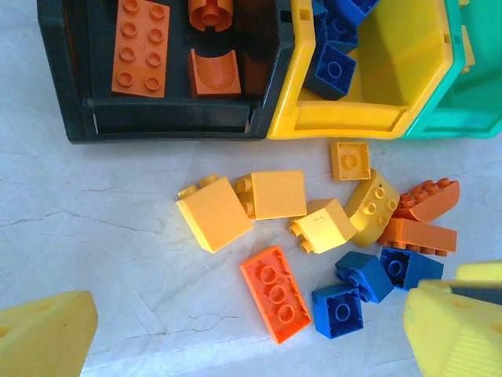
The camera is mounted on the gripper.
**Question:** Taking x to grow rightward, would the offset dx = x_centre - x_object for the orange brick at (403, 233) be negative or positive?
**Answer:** negative

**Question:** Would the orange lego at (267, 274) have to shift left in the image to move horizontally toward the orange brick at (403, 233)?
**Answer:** no

